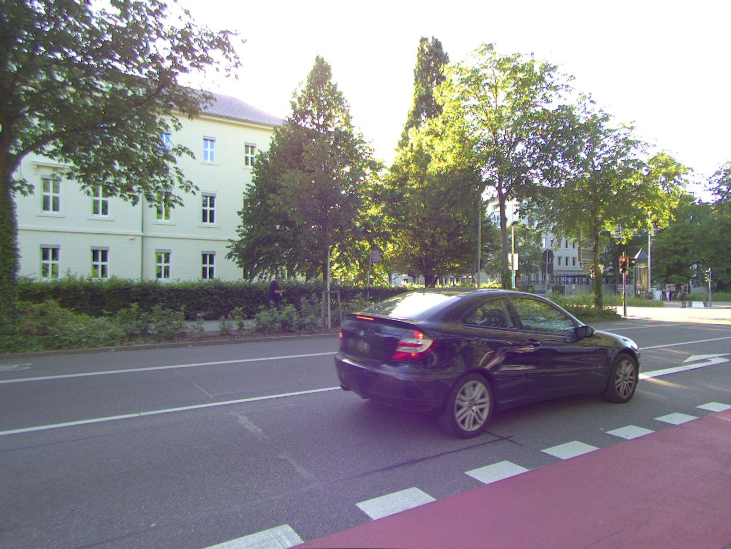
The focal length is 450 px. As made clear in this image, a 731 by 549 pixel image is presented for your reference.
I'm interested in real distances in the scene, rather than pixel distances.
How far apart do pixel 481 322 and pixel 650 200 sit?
70.0ft

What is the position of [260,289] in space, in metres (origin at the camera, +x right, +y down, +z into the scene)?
(-4.51, 0.60, 19.06)

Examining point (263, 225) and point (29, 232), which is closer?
point (263, 225)

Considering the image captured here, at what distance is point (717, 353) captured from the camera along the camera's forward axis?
9.50 metres

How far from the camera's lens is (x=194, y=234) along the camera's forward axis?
31.8 m

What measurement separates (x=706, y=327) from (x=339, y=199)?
12713 mm

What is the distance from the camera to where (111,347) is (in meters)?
10.5

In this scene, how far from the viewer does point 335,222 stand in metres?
15.1

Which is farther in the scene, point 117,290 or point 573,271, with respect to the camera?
point 573,271

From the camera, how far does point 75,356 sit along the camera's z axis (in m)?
9.15

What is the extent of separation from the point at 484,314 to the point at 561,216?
1860 centimetres

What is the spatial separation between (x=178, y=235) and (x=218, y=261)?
3.17m

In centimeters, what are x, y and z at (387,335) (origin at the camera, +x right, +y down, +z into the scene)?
(19, 52, 401)

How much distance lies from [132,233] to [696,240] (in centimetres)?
6461

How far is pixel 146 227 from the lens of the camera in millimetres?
30283

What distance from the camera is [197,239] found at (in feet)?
105

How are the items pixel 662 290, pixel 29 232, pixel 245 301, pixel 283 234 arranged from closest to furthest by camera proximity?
pixel 245 301 < pixel 283 234 < pixel 29 232 < pixel 662 290

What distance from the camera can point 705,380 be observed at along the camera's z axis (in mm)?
6953

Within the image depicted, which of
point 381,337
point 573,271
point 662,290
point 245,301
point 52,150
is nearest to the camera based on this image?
point 381,337

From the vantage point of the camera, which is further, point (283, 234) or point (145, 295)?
point (283, 234)

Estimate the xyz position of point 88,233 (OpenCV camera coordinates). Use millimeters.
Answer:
(-17552, -2519, 28141)

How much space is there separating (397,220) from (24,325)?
1698cm

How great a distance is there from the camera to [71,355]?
9.36 metres
